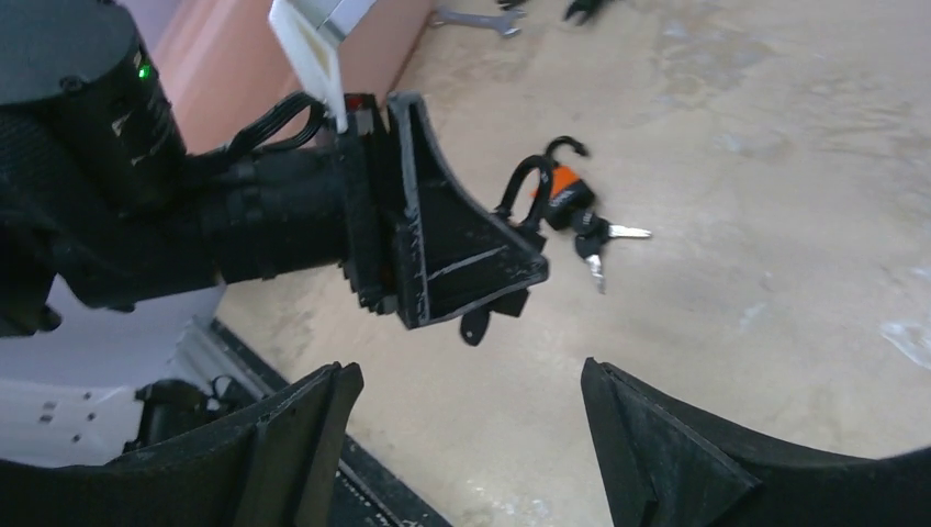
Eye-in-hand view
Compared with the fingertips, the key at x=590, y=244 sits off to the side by 3.7 inches right.
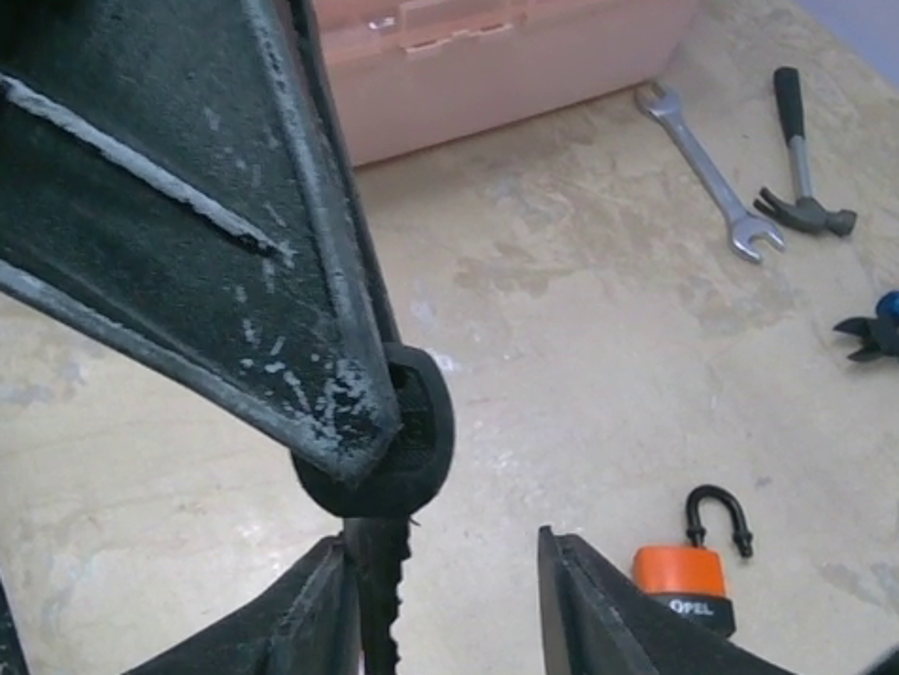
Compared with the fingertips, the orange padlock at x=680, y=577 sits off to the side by 4.2 inches right.
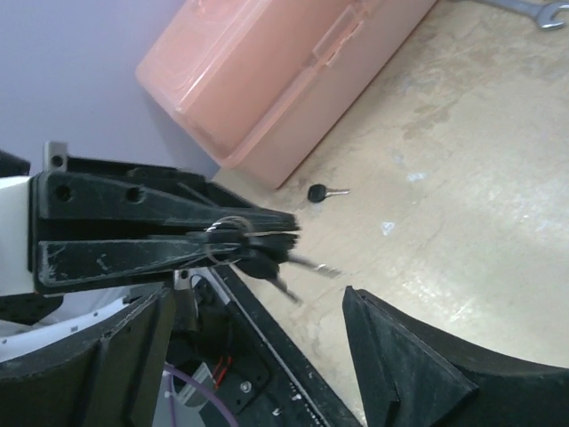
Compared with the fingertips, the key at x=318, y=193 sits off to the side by 3.1 inches right.
